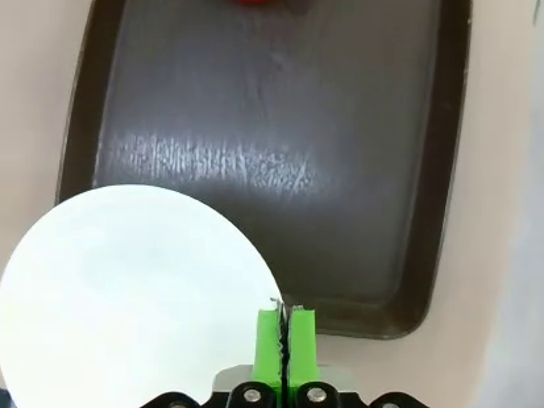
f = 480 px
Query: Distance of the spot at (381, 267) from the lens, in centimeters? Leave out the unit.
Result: 36.9
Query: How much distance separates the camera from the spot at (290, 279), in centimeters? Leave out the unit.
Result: 36.6
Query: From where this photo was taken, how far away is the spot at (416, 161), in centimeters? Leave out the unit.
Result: 36.4
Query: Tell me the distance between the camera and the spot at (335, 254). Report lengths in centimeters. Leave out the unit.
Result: 36.6
